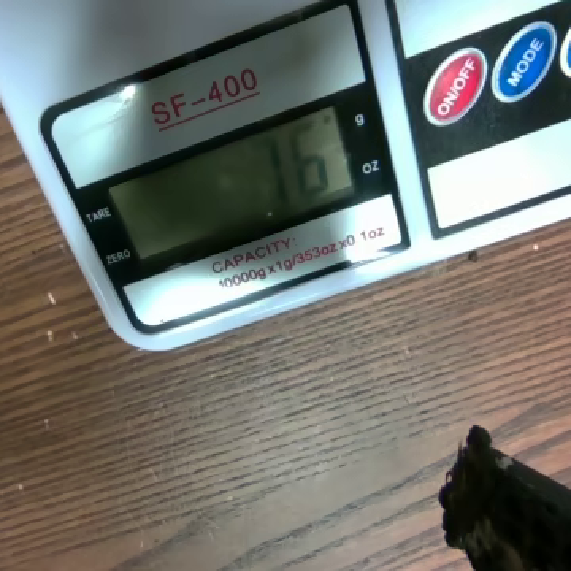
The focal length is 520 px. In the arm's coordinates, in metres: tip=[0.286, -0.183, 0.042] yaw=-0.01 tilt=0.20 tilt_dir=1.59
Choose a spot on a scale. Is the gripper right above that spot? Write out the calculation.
Scale: pixel (232, 175)
Going straight down, the gripper lands at: (216, 361)
Gap right in the image: about 0.003 m
Gap up in the image: about 0.051 m
Image right, in the arm's axes = (cos(yaw), sin(yaw)) = (cos(-0.01), sin(-0.01)) = (1.000, -0.010)
Image up, in the arm's axes = (-sin(yaw), cos(yaw)) = (0.010, 1.000)
Move = gap right * image right + gap up * image up = 0.003 * (1.000, -0.010) + 0.051 * (0.010, 1.000) = (0.004, 0.051) m
New position = tip + move = (0.286, -0.183) + (0.004, 0.051) = (0.290, -0.132) m
Distance to move = sqrt(0.004^2 + 0.051^2) = 0.051 m
Lined up (within 0.02 m)? 0.051 >= 0.02, so no
